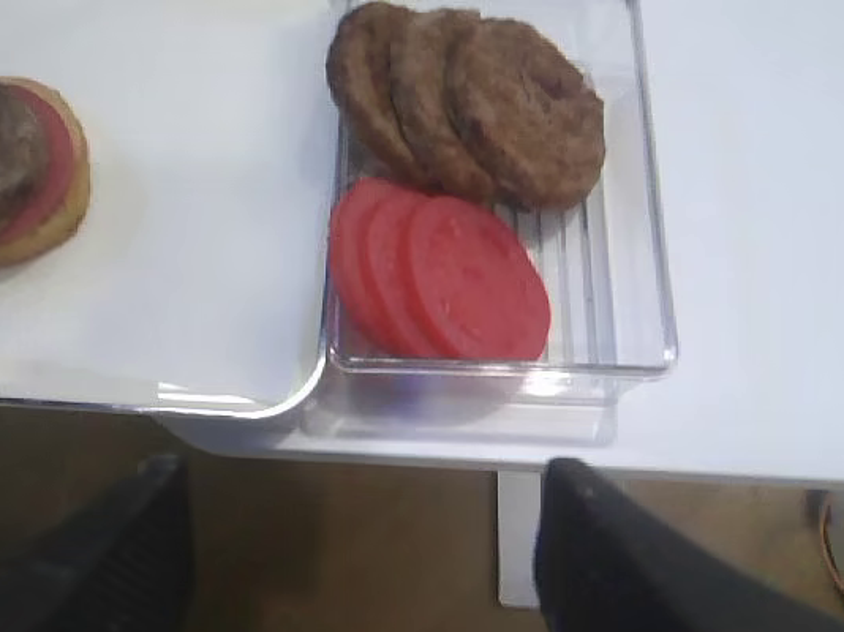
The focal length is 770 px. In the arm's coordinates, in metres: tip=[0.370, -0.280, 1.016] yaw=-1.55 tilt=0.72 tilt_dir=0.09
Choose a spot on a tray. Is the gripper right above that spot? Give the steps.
Tray: pixel (598, 253)
Where the gripper would land: (401, 615)
Offset right in the image ~ 0.097 m
Offset up in the image ~ 0.150 m
Image right, in the arm's axes = (cos(yaw), sin(yaw)) = (cos(-1.55), sin(-1.55)) = (0.021, -1.000)
Image up, in the arm's axes = (-sin(yaw), cos(yaw)) = (1.000, 0.021)
Move = offset right * image right + offset up * image up = 0.097 * (0.021, -1.000) + 0.150 * (1.000, 0.021) = (0.152, -0.094) m
Goal = tip + move = (0.370, -0.280) + (0.152, -0.094) = (0.522, -0.374) m
Distance to move = sqrt(0.152**2 + (-0.094)**2) = 0.179 m
Lined up (within 0.02 m)? 0.179 >= 0.02, so no
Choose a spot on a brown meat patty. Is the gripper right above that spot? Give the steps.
Brown meat patty: pixel (525, 111)
Where the gripper would land: (401, 615)
Offset right in the image ~ 0.059 m
Offset up in the image ~ 0.195 m
Image right, in the arm's axes = (cos(yaw), sin(yaw)) = (cos(-1.55), sin(-1.55)) = (0.021, -1.000)
Image up, in the arm's axes = (-sin(yaw), cos(yaw)) = (1.000, 0.021)
Move = offset right * image right + offset up * image up = 0.059 * (0.021, -1.000) + 0.195 * (1.000, 0.021) = (0.196, -0.055) m
Goal = tip + move = (0.370, -0.280) + (0.196, -0.055) = (0.566, -0.335) m
Distance to move = sqrt(0.196**2 + (-0.055)**2) = 0.204 m
Lined up (within 0.02 m)? 0.204 >= 0.02, so no
